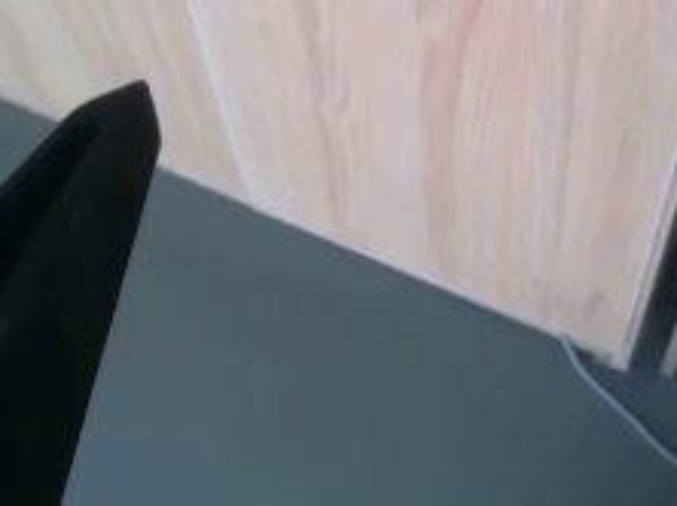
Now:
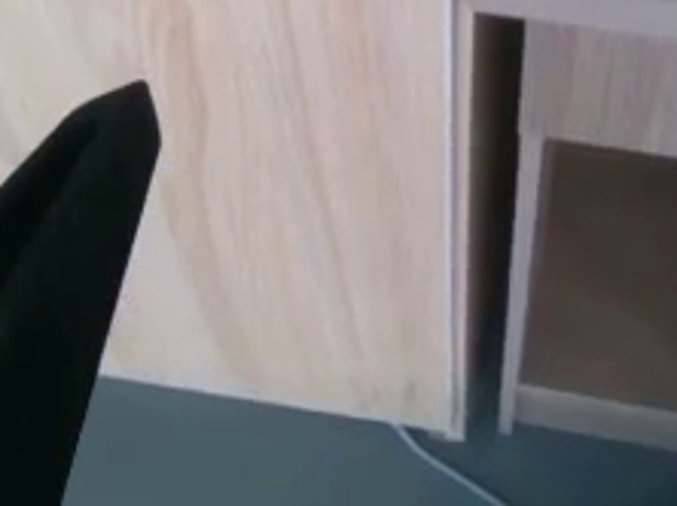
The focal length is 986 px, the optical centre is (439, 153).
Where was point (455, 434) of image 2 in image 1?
[620, 362]
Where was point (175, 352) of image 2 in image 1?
[384, 219]
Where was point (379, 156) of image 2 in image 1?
[638, 46]
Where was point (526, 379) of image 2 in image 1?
out of view
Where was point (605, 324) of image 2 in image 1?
out of view
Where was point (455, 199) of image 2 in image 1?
out of view
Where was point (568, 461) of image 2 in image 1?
out of view
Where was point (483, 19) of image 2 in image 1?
out of view
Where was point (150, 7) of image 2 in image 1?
out of view
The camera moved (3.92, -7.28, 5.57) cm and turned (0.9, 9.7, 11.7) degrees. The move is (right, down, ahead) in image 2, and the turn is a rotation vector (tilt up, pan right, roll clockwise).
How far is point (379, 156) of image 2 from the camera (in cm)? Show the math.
Same point in image 1: (638, 46)
Lens distortion: small
Without the rotation = (638, 46) rotated by (-0.9, -9.7, -11.7) degrees = (446, 43)
Disparity in y = 43 - 156 = -113 px
Pixels from centre = 43 - 153 = -110 px
Depth = (focal length × move down - pixels from centre × move ahead) / disparity = (986 × (-7.28) - (-110) × 5.57) / (-113) = (-7178.08 - (-612.7)) / (-113) = -6565.38 / (-113) = 58.1 cm
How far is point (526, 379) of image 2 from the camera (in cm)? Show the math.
Same point in image 1: out of view, so can't triangulate
Depth ≈ 89.0 cm
